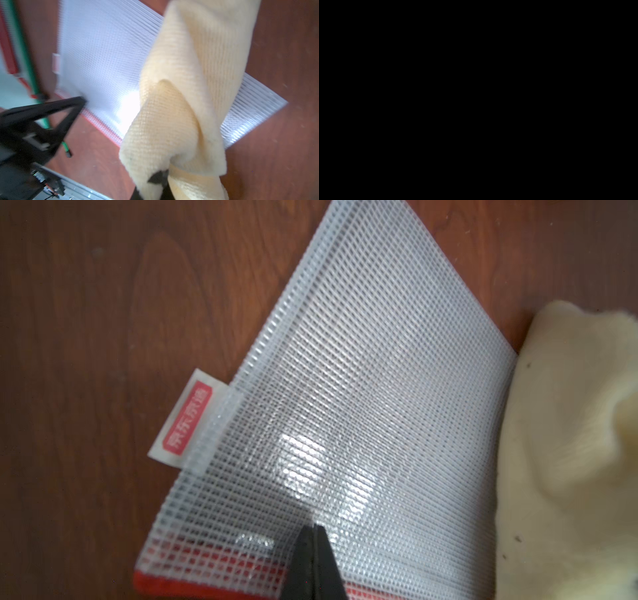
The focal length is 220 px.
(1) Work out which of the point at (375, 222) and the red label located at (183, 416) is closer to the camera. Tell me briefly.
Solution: The nearer one is the red label located at (183, 416).
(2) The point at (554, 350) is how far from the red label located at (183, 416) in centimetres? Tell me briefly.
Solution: I'd say 20.5cm.
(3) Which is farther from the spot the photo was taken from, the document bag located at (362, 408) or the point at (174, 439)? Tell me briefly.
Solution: The document bag located at (362, 408) is further.
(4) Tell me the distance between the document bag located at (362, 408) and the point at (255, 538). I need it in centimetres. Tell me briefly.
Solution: approx 6.9cm
